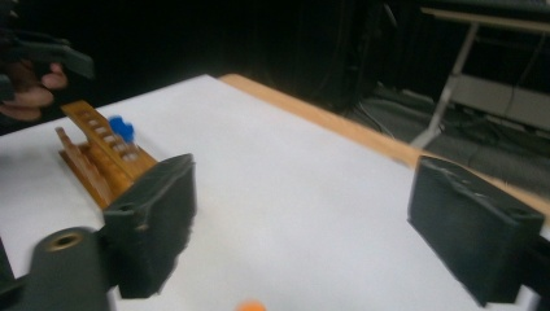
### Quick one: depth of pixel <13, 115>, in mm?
Estimated at 350 mm.

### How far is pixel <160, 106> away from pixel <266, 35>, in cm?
Roughly 128 cm in a straight line.

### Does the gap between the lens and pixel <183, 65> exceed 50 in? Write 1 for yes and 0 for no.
1

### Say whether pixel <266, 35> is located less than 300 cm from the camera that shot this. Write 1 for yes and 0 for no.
1

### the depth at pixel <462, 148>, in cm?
Pixel <462, 148> sits about 164 cm away.

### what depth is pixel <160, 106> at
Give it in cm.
Approximately 63 cm.

